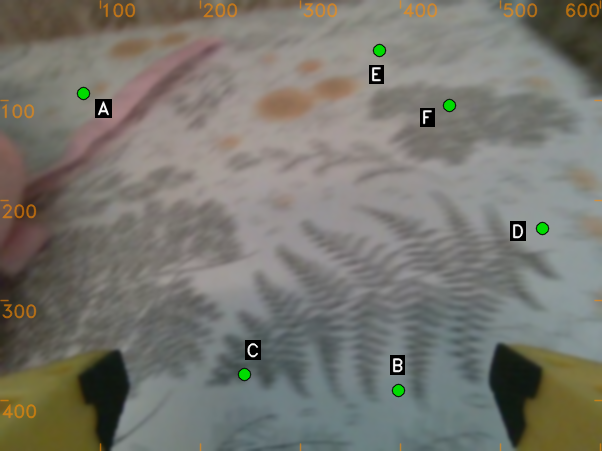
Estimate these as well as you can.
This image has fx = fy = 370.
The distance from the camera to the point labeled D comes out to 18.0 cm.
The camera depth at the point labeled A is 29.5 cm.
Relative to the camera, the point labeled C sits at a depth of 14.7 cm.
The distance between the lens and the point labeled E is 30.3 cm.
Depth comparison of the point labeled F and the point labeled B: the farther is the point labeled F.
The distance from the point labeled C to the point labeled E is 27.1 cm.
